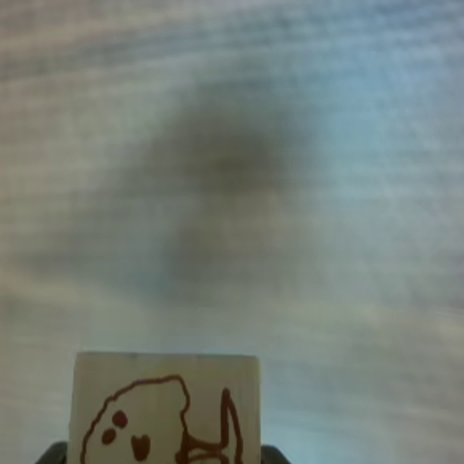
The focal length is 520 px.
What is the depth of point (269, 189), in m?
0.165
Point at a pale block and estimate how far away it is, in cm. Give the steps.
Position in the image: (164, 408)
Opposite edges: (68, 455), (258, 459)
Span in pixels = √((258 - 68)² + (459 - 455)²) = 190 px
True span ≈ 3.1 cm
Depth = focal length · true span / span in pixels = 520 · 3.1 / 190 = 8.5 cm
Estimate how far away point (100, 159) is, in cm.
17.3
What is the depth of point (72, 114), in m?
0.172
